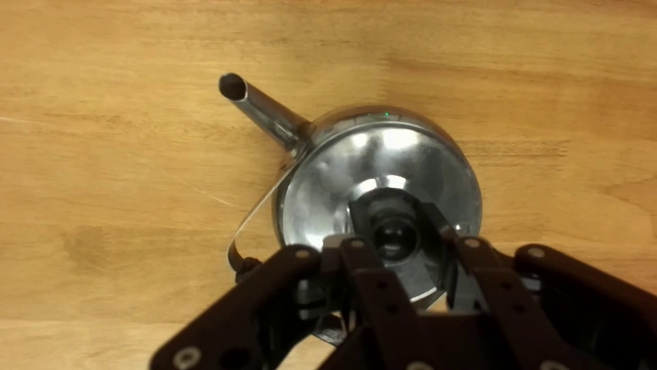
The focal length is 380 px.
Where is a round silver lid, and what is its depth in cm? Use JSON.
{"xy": [382, 149], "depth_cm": 16.4}
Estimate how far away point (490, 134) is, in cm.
24.9
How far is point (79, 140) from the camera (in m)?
0.242
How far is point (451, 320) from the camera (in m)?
0.094
